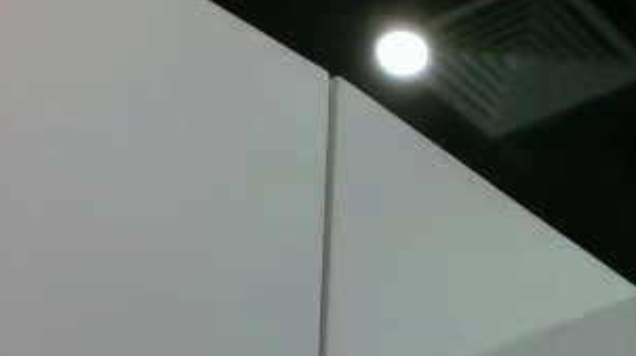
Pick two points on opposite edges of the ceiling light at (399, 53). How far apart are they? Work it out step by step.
Physical span: about 15.3 cm
Opposite edges: (373, 53), (428, 53)
Span in the image = 428 - 373 = 55 px
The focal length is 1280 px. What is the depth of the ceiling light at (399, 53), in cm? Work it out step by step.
Distance from the camera = focal length * physical span / span in the image = 1280 * 15.3 / 55 = 356.1 cm
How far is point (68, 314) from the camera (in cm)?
60.9
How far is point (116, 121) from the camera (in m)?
0.67
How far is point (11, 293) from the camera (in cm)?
58.7
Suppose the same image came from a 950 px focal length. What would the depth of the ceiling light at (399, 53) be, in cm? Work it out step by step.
Distance from the camera = focal length * physical span / span in the image = 950 * 15.3 / 55 = 264.3 cm
